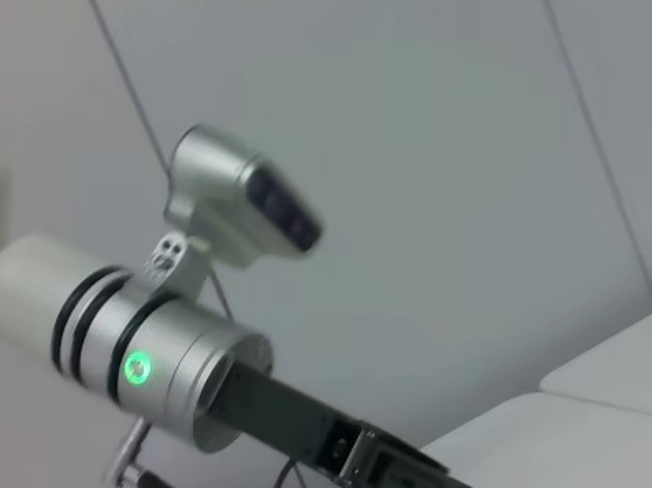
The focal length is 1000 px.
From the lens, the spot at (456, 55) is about 35.0 in away.
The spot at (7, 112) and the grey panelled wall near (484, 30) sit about 16.3 in from each other.
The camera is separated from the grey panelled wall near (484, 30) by 35.2 in.
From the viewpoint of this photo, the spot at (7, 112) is 30.8 in away.
